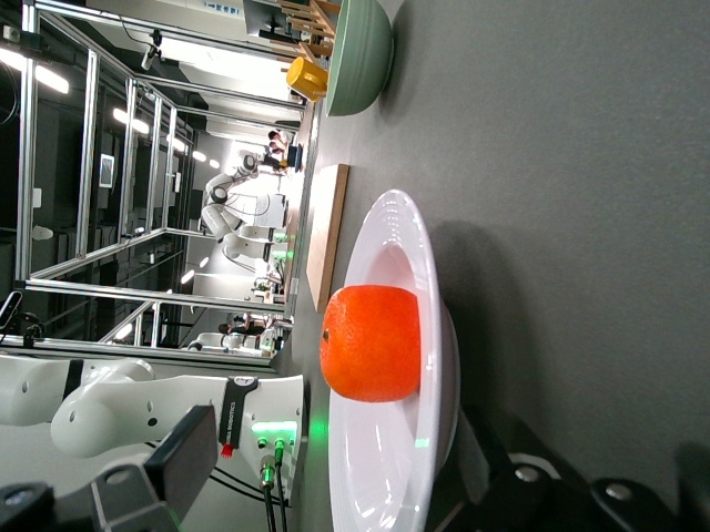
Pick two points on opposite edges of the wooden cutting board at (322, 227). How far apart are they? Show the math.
Actual size ≈ 22.7 cm
Opposite edges: (312, 295), (332, 166)
Size in the image = √((332 − 312)² + (295 − 166)²) = 131 px
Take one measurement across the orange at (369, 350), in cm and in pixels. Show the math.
Actual size ≈ 6.2 cm
Opposite edges: (369, 285), (369, 401)
Size in the image = 401 − 285 = 116 px
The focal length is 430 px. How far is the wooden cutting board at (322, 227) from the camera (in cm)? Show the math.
Depth = focal length × actual size / size in the image = 430 × 22.7 / 131 = 74.5 cm
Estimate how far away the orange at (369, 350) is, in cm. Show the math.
Depth = focal length × actual size / size in the image = 430 × 6.2 / 116 = 23.0 cm
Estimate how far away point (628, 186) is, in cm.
12.0
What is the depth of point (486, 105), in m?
0.215
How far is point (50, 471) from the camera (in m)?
0.797
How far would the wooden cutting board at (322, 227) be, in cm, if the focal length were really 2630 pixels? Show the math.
Depth = focal length × actual size / size in the image = 2630 × 22.7 / 131 = 455.7 cm
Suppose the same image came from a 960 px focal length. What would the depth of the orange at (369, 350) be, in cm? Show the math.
Depth = focal length × actual size / size in the image = 960 × 6.2 / 116 = 51.3 cm
